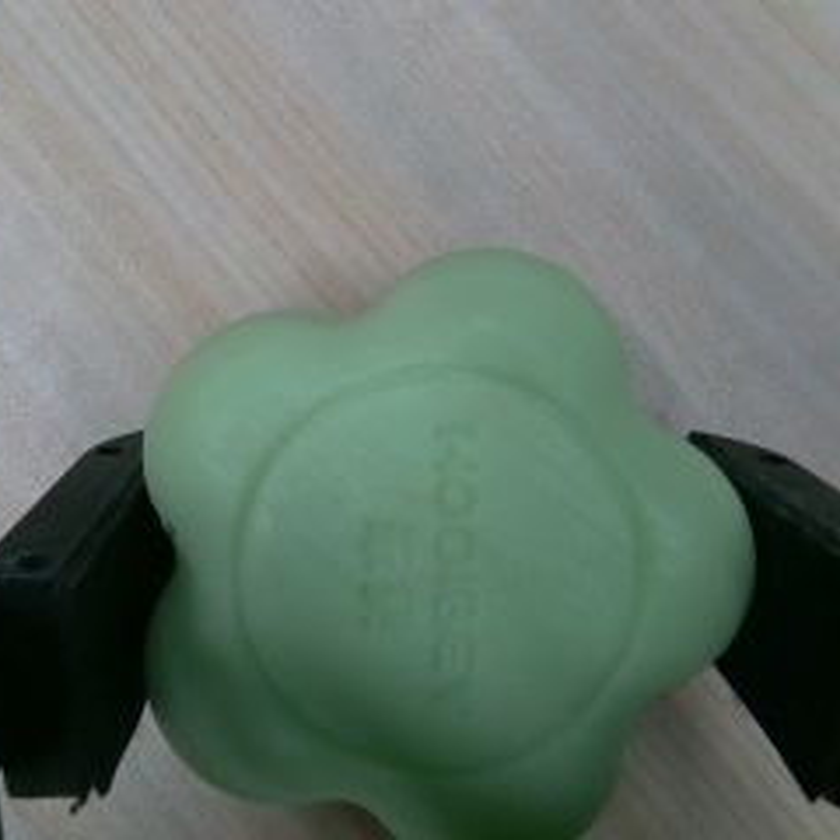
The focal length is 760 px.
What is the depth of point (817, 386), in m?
0.107
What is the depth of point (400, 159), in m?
0.107
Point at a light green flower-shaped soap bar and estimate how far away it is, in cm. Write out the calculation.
Location: (463, 572)
Opposite edges: (176, 546), (750, 546)
Span in the image = 750 - 176 = 574 px
Physical span: about 5.5 cm
Distance from the camera = focal length * physical span / span in the image = 760 * 5.5 / 574 = 7.3 cm
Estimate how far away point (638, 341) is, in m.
0.108
